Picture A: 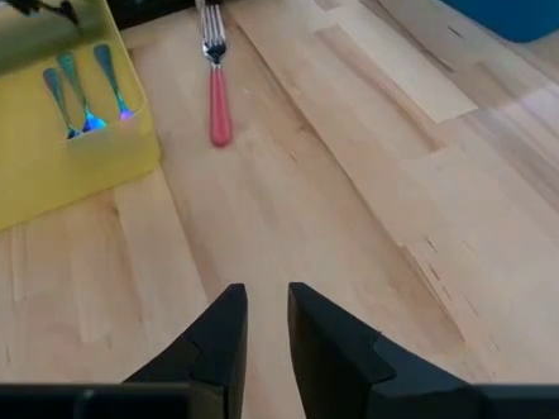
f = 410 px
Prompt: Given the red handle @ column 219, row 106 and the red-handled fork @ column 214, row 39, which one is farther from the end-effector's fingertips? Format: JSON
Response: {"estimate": "red-handled fork"}

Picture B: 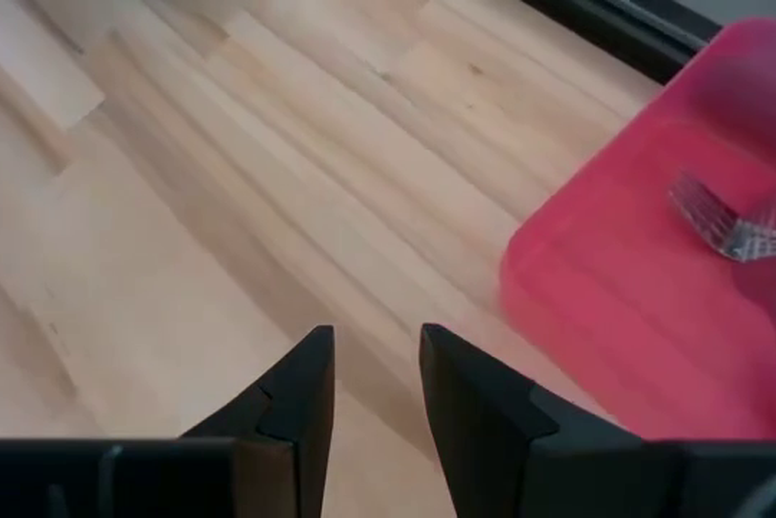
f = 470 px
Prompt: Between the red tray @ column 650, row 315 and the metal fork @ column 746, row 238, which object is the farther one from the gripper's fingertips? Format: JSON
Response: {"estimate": "metal fork"}

